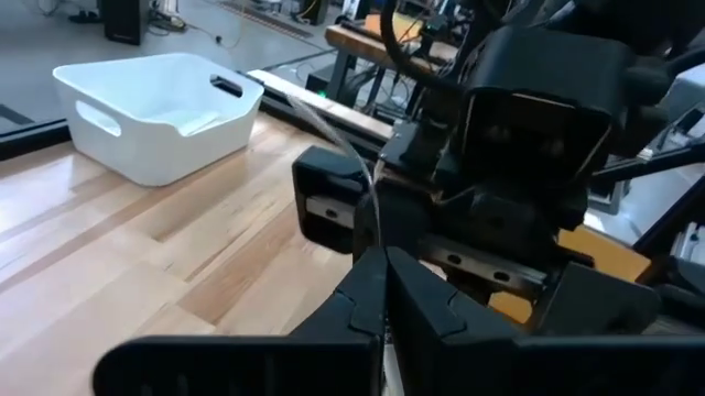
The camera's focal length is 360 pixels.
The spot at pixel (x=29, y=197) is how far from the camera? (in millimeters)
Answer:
318 millimetres
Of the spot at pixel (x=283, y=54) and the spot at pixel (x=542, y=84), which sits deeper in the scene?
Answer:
the spot at pixel (x=283, y=54)
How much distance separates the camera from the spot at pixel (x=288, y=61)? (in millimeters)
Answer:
3635 millimetres
